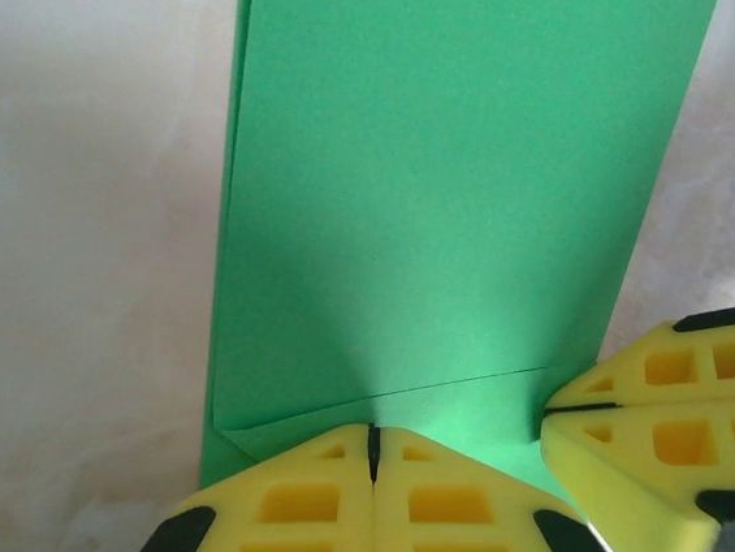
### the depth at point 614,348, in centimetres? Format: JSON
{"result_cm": 13.2}

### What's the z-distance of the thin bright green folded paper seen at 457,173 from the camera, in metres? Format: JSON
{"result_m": 0.086}

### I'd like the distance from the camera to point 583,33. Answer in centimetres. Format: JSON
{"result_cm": 9.1}

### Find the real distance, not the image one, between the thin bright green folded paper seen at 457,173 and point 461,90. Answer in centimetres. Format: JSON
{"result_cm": 1.3}

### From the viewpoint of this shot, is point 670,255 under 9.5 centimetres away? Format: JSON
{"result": false}

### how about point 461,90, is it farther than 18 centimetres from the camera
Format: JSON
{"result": false}

